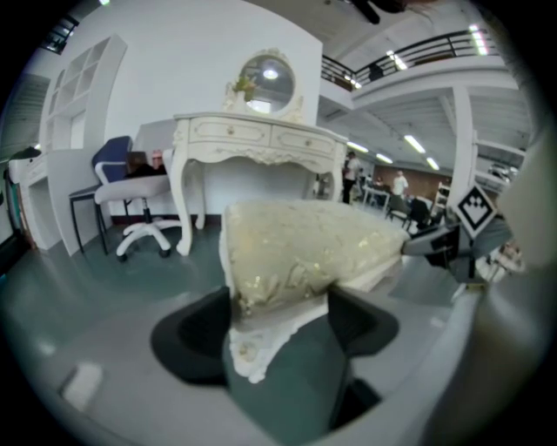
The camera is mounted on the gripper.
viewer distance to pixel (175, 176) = 0.515 meters
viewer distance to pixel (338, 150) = 0.697 meters
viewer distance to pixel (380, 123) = 2.579 meters
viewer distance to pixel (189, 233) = 0.659 meters
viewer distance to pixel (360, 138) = 3.963 meters
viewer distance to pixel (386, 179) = 4.679 meters
